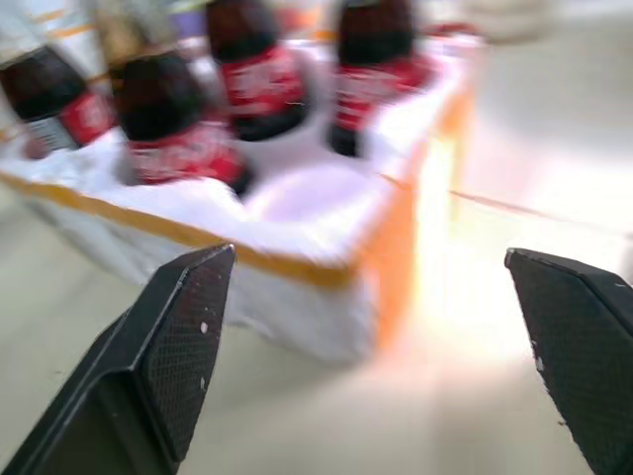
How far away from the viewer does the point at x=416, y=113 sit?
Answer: I'd estimate 15.2 centimeters.
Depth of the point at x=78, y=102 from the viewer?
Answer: Somewhere near 20.7 centimeters.
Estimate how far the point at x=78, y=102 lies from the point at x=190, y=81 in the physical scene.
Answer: approx 8.3 centimeters
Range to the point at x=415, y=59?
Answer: It's about 16.8 centimeters away.
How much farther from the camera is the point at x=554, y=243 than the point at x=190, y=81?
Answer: Estimated 3.3 centimeters.
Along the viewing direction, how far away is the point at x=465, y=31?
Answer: It's roughly 18.7 centimeters from the lens.
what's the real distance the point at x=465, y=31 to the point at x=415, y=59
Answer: About 4.1 centimeters, straight-line.
